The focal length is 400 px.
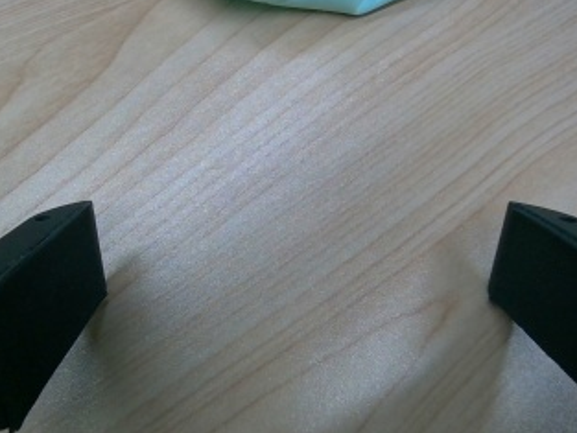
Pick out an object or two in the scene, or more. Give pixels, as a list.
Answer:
- cloth [316, 0]

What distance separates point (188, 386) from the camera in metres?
0.086

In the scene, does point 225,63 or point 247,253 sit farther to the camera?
point 225,63

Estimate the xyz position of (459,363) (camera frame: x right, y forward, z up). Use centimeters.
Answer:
(3.8, 9.1, -3.3)

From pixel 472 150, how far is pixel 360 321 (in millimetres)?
59

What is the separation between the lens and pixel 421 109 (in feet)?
0.394

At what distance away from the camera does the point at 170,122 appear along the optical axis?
0.371 feet

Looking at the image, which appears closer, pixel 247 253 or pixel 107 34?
pixel 247 253

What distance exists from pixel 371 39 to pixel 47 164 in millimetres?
105

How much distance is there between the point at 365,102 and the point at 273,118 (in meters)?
0.028

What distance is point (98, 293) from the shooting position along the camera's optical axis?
0.285 feet

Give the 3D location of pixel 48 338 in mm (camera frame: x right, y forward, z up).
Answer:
(-41, 65, -21)

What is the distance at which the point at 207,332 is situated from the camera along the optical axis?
9.1 centimetres

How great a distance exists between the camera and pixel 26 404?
60mm

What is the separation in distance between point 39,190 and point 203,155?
4.4 cm

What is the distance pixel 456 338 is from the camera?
0.094 metres

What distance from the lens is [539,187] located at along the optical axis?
0.111 meters
